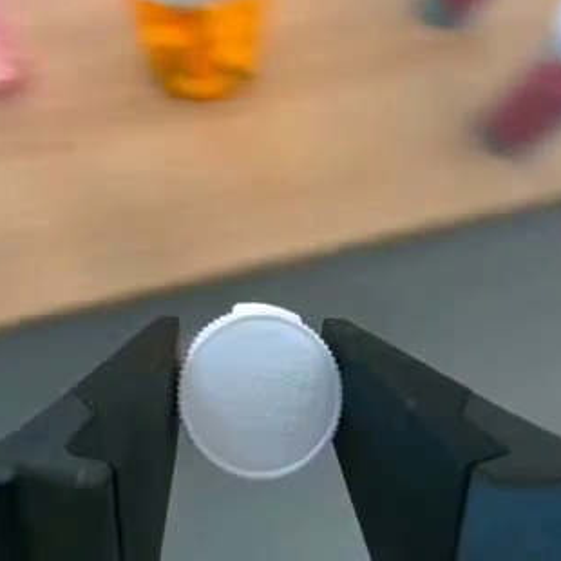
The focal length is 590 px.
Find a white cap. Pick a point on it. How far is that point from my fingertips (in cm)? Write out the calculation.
Where the fingertips would meet: pixel (253, 344), depth ≈ 11.0 cm
White cap: pixel (259, 386), depth ≈ 9.0 cm
Forward = object depth - fingertip depth = 9.0 - 11.0 = -2.0 cm
Right of the fingertips ≈ -0.1 cm
Down from the fingertips ≈ 0.3 cm
Distance = sqrt(forward^2 + right^2 + down^2) = sqrt((-2.0)^2 + (-0.1)^2 + 0.3^2) = 2.0 cm
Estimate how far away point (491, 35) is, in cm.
21.0
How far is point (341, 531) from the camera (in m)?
0.217
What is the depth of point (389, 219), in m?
0.197
